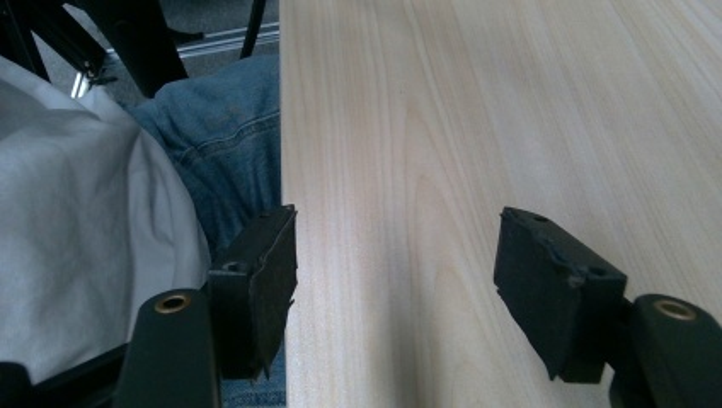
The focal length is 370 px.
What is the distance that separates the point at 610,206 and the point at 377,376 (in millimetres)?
122

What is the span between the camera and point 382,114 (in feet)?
0.641

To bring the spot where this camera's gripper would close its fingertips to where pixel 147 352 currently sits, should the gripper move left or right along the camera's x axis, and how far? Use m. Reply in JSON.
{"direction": "left", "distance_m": 0.042}

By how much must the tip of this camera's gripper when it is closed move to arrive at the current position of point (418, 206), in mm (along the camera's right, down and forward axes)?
(18, -5, 59)

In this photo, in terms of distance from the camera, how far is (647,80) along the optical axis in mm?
182

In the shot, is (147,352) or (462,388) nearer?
(147,352)

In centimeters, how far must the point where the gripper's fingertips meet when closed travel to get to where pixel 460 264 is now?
5.9

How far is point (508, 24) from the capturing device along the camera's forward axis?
0.210m

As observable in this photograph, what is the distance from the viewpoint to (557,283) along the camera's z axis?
72 millimetres

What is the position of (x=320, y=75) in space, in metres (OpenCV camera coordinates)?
(-0.023, -0.074, 0.213)

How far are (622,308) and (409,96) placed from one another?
154mm

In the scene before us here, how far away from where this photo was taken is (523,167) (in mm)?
172

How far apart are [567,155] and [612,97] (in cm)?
4.2

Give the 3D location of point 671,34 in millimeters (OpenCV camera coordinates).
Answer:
(162, -88, 191)

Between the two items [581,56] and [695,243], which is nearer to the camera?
[695,243]

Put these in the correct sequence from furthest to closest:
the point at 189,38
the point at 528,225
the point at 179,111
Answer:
the point at 189,38
the point at 179,111
the point at 528,225

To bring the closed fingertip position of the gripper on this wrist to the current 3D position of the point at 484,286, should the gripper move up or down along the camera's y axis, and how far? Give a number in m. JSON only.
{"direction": "down", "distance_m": 0.028}

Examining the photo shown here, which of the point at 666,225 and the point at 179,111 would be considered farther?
the point at 179,111

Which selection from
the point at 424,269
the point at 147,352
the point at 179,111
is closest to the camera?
the point at 147,352

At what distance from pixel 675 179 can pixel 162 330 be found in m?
0.199

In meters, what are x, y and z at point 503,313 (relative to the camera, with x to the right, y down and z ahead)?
(0.057, 0.044, 0.147)

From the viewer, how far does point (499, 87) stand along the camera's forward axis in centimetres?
19.3

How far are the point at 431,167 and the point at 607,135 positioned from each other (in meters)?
0.083

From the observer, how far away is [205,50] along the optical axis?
1087 mm

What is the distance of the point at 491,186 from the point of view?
0.170m

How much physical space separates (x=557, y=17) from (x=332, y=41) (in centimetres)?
12.9

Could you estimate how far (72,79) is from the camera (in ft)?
3.531
